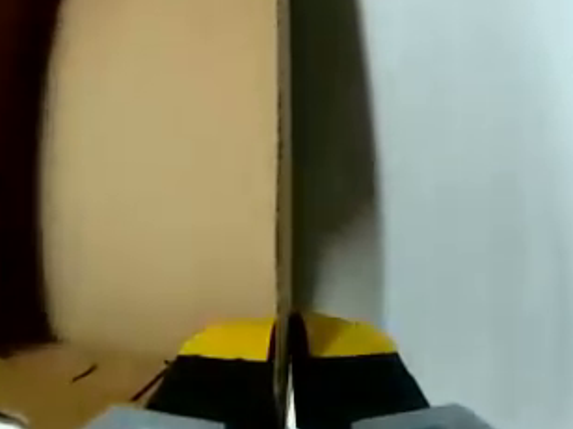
What's the range from the camera to the shoe box at pixel (159, 65)? Answer in inches. approximately 6.3 inches
distance camera point (518, 331)
Answer in inches. approximately 6.0 inches
How far is point (367, 194) from me, looking through this camera? Answer in inches. approximately 6.3 inches
What is the true 3D distance from point (518, 331) to the shoe box at pixel (159, 65)? Answer in inches. approximately 8.0 inches
What's the distance from my viewpoint to point (490, 119)? Answer in inches. approximately 6.1 inches
How far away does point (473, 143) sit from the point where this was shot? Answer in inches. approximately 6.1 inches
